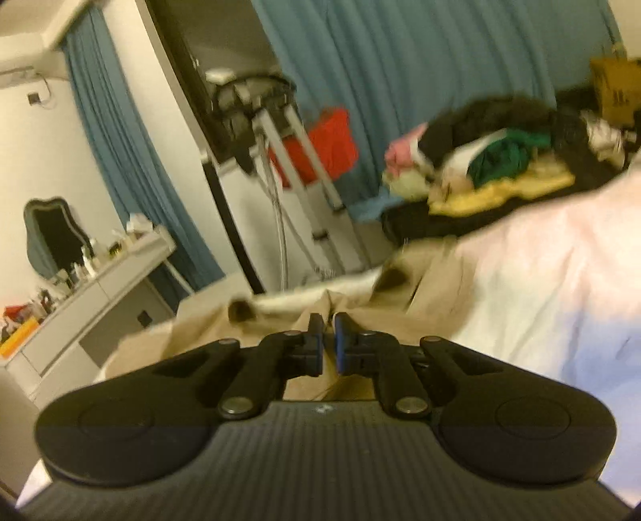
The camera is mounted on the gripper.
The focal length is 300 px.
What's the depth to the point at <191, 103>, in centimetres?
145.4 centimetres.
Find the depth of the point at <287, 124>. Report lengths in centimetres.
90.7 centimetres.
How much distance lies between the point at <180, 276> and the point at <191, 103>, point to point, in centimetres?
102.5 centimetres.
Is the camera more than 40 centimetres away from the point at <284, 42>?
Yes.
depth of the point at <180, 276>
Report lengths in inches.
63.8 inches.
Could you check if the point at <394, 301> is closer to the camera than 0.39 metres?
Yes.
